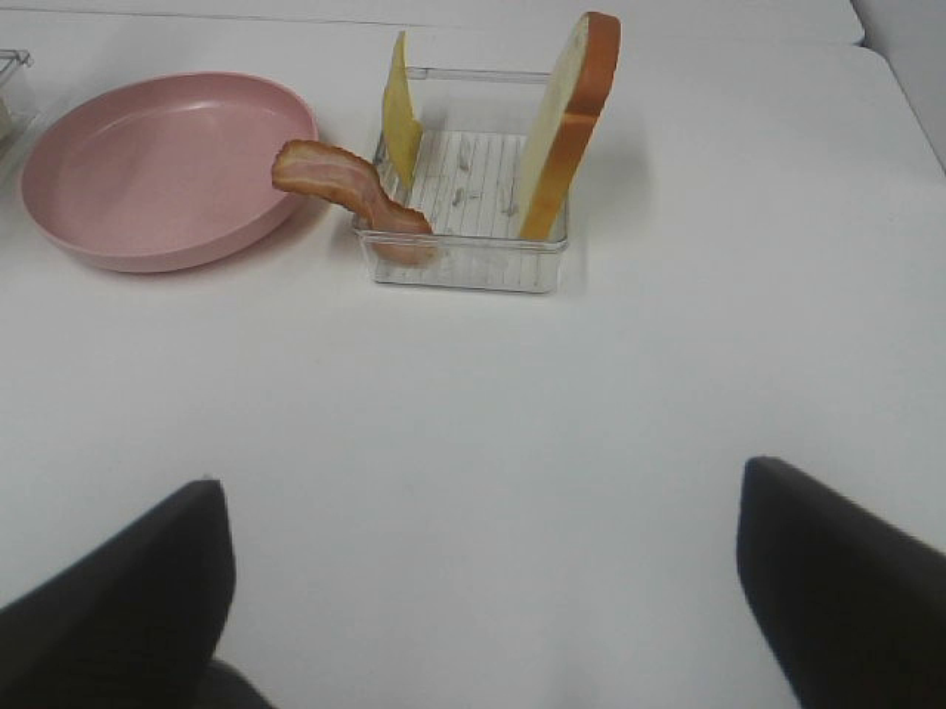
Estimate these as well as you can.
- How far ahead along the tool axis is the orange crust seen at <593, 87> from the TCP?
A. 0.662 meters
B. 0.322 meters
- B.
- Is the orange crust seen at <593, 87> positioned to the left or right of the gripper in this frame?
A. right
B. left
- A.
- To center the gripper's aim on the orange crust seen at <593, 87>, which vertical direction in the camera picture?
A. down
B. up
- B.
